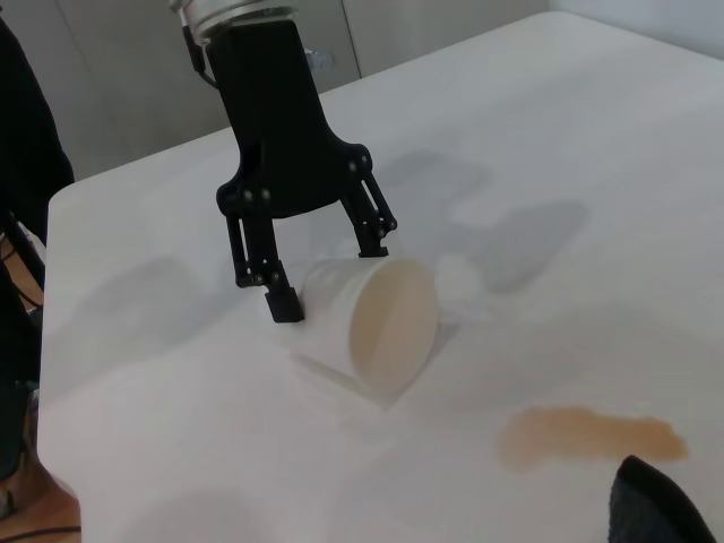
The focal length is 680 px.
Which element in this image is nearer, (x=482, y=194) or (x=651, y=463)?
(x=651, y=463)

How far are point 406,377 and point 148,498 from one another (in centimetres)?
14.4

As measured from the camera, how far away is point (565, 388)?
0.346 metres

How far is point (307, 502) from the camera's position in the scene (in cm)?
32.3

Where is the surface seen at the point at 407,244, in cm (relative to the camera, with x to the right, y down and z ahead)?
(2.7, -2.0, 47.6)

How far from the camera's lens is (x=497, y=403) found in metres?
0.348

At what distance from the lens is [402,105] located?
26.37 inches

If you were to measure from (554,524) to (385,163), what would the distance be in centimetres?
35.8

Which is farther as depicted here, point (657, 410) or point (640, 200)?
point (640, 200)

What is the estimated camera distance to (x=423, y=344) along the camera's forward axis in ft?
1.252

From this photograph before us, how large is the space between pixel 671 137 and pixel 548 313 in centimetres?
21.6

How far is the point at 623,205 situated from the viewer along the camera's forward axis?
46.1cm

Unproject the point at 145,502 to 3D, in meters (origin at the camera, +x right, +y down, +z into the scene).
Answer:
(-0.111, 0.114, 0.343)

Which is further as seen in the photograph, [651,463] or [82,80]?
[82,80]

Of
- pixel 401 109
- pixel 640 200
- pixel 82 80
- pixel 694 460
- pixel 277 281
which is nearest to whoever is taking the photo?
pixel 694 460

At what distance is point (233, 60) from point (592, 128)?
1.139 feet

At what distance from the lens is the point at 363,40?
5.698 feet

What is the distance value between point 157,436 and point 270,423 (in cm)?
6.5

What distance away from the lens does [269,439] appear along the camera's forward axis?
0.359 m

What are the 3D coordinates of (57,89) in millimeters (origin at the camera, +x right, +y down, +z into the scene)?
(-751, -441, 1662)

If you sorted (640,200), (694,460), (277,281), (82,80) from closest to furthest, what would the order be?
(694,460) → (277,281) → (640,200) → (82,80)

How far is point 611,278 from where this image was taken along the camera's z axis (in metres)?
0.405

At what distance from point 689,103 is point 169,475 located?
473 millimetres
